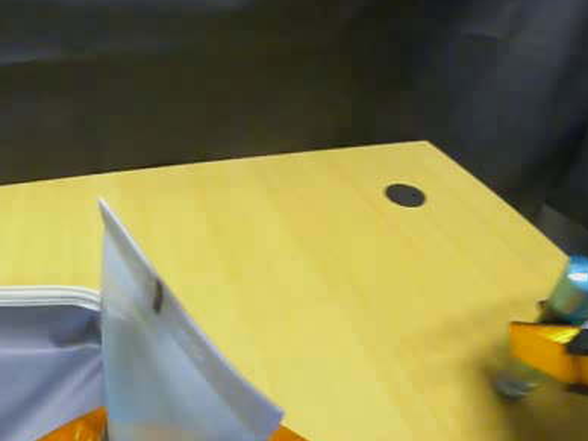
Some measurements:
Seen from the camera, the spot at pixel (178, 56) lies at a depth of 50.7 cm.
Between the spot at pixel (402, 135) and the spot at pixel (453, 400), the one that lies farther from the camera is the spot at pixel (402, 135).
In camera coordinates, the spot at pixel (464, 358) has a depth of 38.4 cm.
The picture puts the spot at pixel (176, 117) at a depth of 55.4 cm.
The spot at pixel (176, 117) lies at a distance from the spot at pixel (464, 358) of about 43.5 cm.
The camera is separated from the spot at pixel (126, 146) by 55.2 cm.
